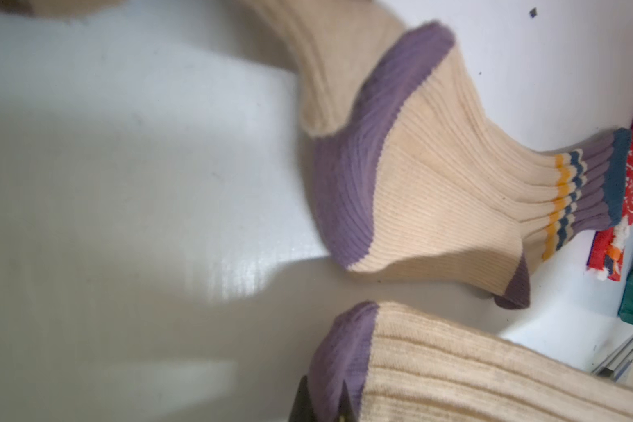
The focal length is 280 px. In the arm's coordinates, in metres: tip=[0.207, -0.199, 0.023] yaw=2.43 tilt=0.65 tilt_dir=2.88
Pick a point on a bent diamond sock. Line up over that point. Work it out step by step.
Bent diamond sock: pixel (420, 374)
Going straight down, the gripper lands at: (306, 370)
Offset right in the picture ≈ 0.041 m
Offset up in the picture ≈ -0.007 m
Picture right, in the arm's axes = (cos(yaw), sin(yaw)) = (cos(2.43), sin(2.43)) = (-0.757, 0.653)
Picture up, in the arm's axes = (-sin(yaw), cos(yaw)) = (-0.653, -0.757)
Move = offset right * picture right + offset up * picture up = 0.041 * (-0.757, 0.653) + (-0.007) * (-0.653, -0.757) = (-0.026, 0.032) m
Target = tip + move = (0.207, -0.199) + (-0.026, 0.032) = (0.181, -0.167) m
Distance to move = sqrt((-0.026)^2 + 0.032^2) = 0.041 m
Lined up to begin with (within 0.02 m)? 0.041 >= 0.02, so no
